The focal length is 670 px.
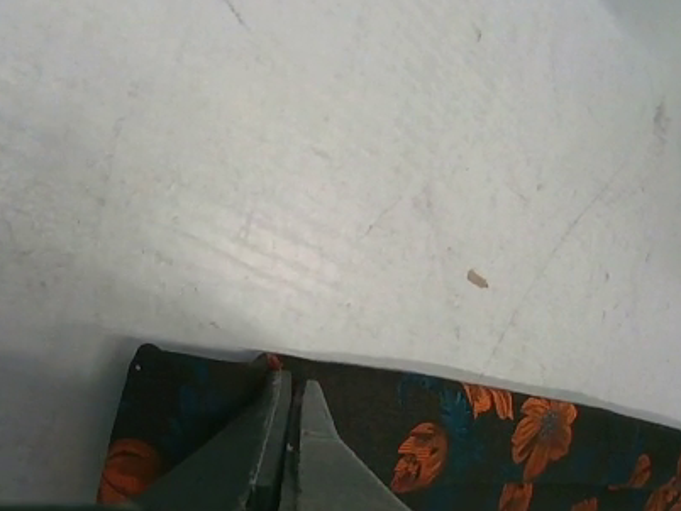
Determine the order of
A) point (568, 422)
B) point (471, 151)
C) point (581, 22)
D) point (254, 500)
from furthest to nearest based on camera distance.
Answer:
point (568, 422), point (581, 22), point (471, 151), point (254, 500)

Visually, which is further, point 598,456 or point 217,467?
point 598,456

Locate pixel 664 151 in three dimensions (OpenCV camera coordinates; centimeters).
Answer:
(13.5, -4.3, 28.7)

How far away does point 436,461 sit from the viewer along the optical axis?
191mm

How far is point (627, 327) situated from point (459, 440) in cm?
13.2

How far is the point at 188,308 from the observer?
13.3cm

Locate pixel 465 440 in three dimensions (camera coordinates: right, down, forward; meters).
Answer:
(0.038, 0.057, 0.201)

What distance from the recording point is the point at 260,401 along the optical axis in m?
0.121

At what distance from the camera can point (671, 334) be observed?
33.3cm

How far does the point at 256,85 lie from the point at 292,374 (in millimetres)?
63

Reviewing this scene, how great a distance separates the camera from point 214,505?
0.075 metres

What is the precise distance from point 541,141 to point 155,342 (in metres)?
0.143

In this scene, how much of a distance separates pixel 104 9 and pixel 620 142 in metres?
0.203

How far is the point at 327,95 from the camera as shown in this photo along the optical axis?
0.151 m

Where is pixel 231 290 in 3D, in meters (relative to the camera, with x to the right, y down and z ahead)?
(-0.023, 0.007, 0.139)

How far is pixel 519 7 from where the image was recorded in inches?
7.73

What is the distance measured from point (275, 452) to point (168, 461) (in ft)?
0.132

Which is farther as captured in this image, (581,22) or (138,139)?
(581,22)

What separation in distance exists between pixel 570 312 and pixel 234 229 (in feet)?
0.518

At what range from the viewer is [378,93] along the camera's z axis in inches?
6.37

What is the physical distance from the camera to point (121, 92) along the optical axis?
0.383 feet

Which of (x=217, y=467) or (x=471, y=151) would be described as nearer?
(x=217, y=467)

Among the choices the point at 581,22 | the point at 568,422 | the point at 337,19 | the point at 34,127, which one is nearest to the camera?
the point at 34,127
